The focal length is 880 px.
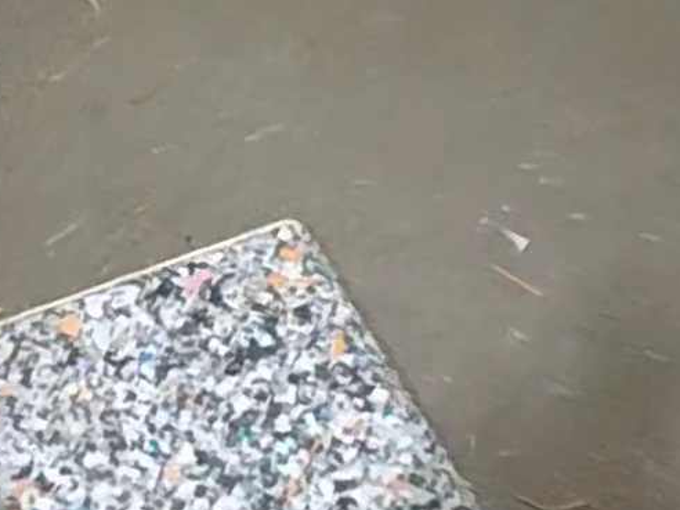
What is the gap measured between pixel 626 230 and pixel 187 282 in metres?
0.628

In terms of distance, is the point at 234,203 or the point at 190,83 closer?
the point at 234,203

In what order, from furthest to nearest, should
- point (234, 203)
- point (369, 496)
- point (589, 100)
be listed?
1. point (589, 100)
2. point (234, 203)
3. point (369, 496)

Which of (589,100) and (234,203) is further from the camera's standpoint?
(589,100)

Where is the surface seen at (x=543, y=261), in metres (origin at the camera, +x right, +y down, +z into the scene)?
(0.270, 0.016, 1.266)

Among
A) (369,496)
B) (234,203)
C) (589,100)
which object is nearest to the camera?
(369,496)

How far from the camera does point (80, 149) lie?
1.360 metres

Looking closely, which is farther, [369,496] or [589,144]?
[589,144]

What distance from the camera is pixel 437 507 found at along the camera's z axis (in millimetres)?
881

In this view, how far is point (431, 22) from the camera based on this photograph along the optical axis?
64.69 inches

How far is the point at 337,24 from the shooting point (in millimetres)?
1644

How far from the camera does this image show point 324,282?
3.505ft

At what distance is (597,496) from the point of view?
103.3 cm

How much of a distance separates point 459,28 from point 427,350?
69.3cm

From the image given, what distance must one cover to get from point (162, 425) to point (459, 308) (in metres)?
0.455

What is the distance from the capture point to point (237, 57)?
1.549 meters

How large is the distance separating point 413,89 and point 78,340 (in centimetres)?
74.9

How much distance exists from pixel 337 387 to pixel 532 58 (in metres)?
0.789

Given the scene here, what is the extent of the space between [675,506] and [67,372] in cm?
70.8

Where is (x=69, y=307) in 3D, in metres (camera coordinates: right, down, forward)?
(-0.323, 0.062, 1.024)

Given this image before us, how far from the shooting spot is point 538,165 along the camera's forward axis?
1.382 meters

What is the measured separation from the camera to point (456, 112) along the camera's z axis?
4.800 feet

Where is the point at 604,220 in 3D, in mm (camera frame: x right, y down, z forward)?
(359, -39, 1316)
